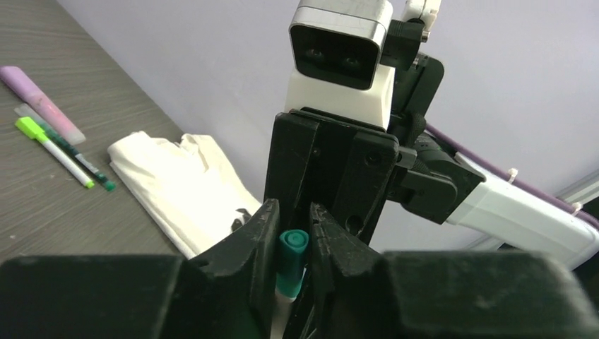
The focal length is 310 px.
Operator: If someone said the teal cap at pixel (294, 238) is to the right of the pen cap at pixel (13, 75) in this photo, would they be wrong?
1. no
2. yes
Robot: 1.
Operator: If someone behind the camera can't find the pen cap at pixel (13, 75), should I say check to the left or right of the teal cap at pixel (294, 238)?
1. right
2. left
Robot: 2.
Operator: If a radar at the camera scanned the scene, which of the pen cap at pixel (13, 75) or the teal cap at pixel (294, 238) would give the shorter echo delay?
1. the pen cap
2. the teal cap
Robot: 2.
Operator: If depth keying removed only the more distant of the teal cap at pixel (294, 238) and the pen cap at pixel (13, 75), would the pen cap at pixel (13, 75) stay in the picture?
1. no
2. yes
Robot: 1.
